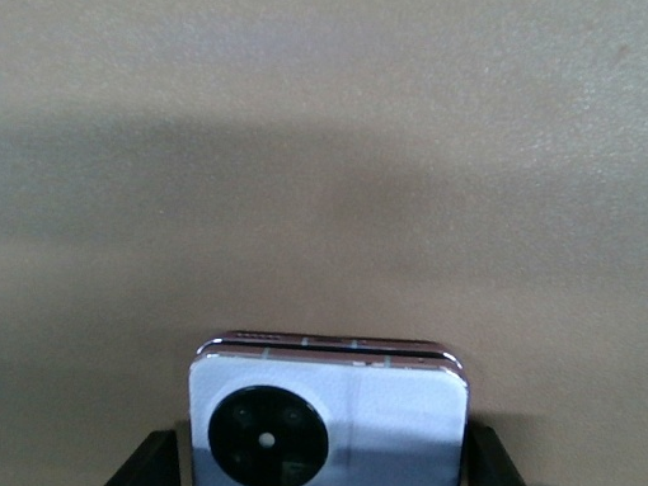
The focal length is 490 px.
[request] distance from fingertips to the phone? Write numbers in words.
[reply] Four centimetres.
